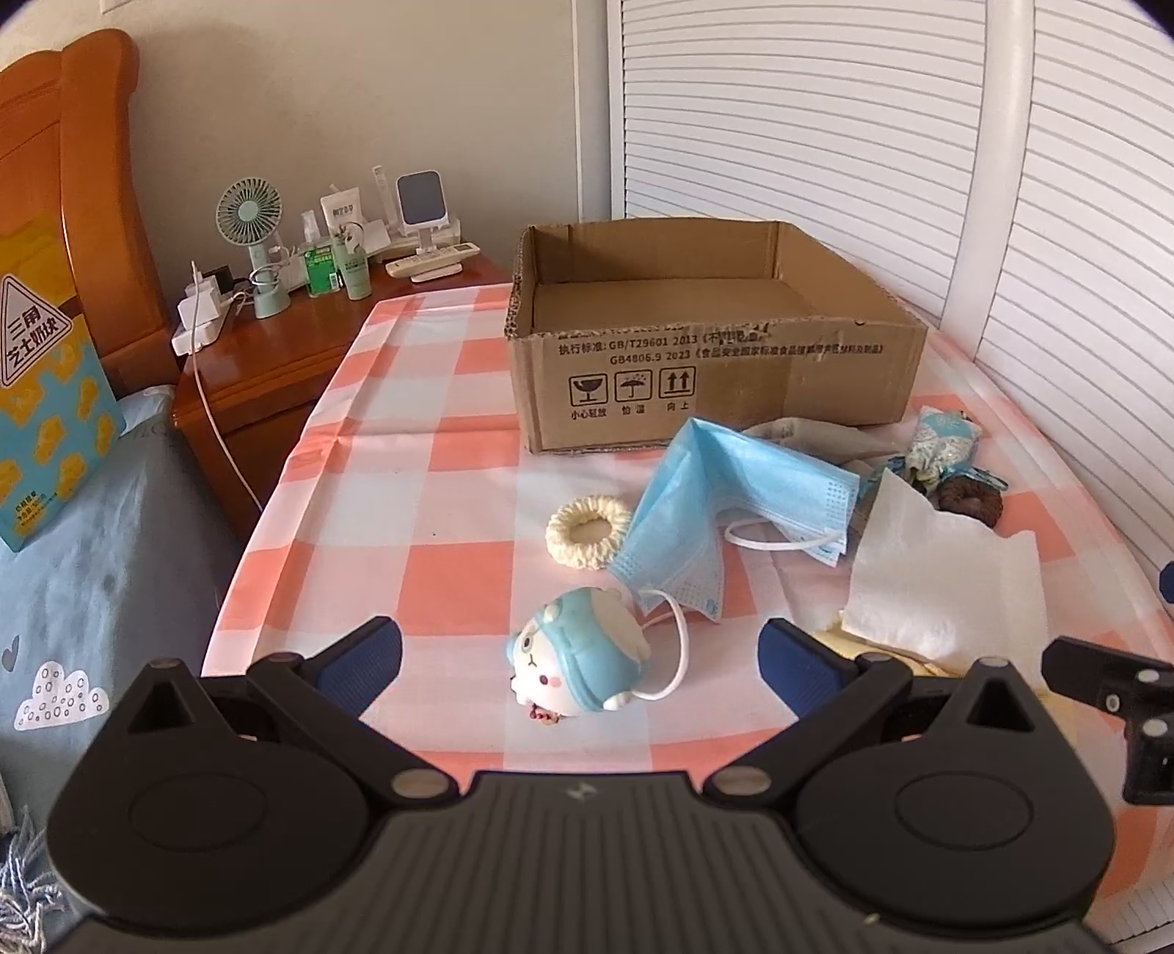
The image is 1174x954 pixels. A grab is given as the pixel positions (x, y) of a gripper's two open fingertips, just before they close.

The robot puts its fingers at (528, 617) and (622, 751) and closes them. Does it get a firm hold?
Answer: Yes

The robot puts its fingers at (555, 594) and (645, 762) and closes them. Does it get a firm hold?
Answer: Yes

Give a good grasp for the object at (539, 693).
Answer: [[524, 601], [672, 738]]

